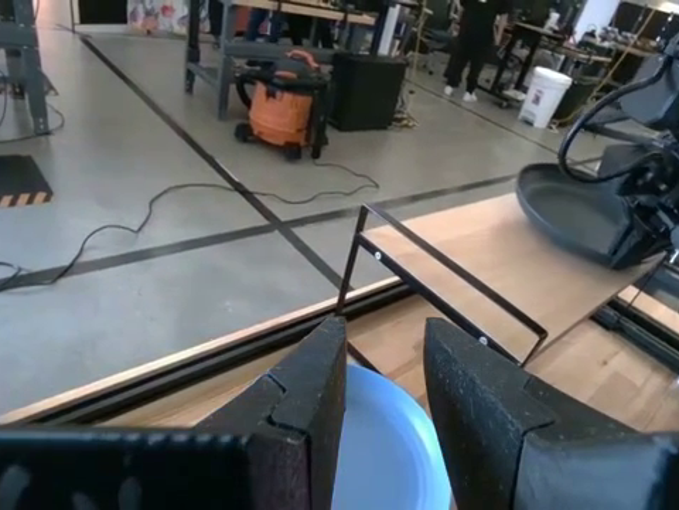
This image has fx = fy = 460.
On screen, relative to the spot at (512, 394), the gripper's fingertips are higher.
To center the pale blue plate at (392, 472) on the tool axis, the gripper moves 2.8 cm to the right and 26.4 cm down.
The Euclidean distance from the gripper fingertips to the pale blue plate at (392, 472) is 34.7 cm.
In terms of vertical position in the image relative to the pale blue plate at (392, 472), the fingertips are further up.
